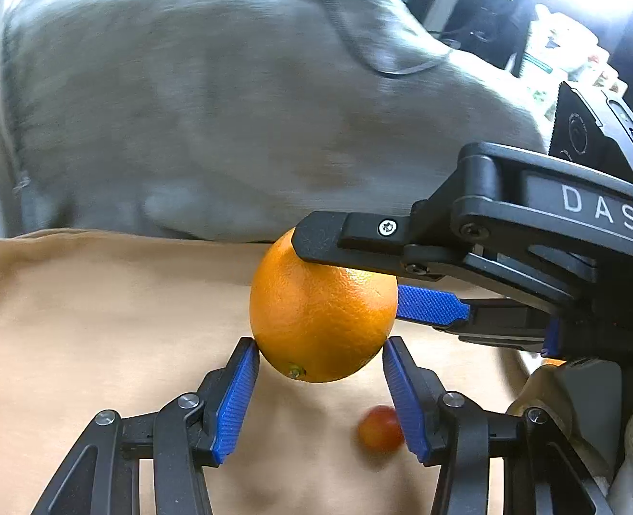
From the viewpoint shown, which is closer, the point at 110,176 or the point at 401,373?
the point at 401,373

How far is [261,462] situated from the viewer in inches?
6.33

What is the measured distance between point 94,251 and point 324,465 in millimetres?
246

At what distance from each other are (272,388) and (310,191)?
0.462ft

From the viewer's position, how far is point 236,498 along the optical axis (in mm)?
138

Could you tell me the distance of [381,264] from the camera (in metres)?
0.087

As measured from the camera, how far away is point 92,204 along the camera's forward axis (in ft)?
0.570

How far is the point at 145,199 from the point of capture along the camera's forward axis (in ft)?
0.606

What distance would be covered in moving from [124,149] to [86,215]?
0.224 ft

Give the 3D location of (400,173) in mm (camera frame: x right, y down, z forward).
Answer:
(59, -59, 197)

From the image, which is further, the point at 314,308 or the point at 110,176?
the point at 110,176

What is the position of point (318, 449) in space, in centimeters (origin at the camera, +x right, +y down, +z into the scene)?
(0.1, 13.5, 17.7)

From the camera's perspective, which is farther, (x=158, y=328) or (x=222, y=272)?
(x=222, y=272)

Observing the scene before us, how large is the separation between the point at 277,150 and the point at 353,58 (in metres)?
0.072

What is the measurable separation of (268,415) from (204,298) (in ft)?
0.345

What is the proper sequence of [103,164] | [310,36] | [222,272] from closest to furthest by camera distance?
[310,36] → [103,164] → [222,272]

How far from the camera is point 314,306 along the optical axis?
10.6 cm

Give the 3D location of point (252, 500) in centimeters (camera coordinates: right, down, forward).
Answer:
(-4.2, 15.6, 14.0)

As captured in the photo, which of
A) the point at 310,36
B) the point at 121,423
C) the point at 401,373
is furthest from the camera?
the point at 310,36

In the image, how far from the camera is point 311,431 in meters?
0.185

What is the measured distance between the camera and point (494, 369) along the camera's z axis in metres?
0.252

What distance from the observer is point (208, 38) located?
4.90 inches

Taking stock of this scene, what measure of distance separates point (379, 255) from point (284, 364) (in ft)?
0.195
